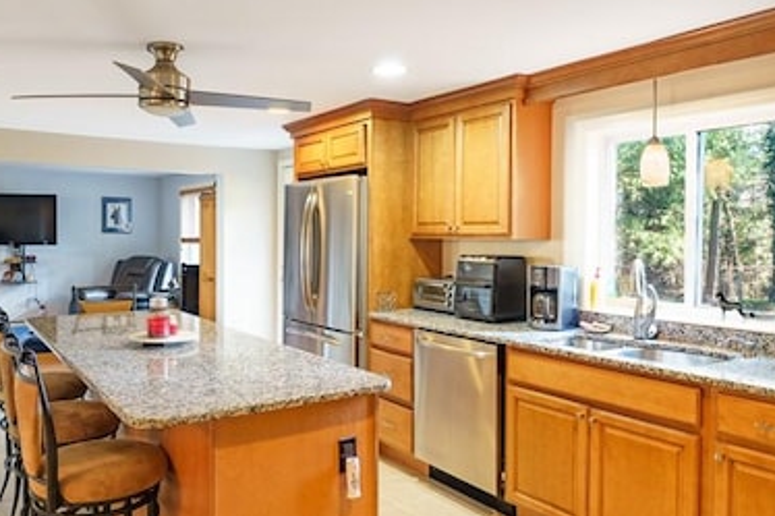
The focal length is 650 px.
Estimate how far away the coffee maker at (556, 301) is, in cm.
352.3
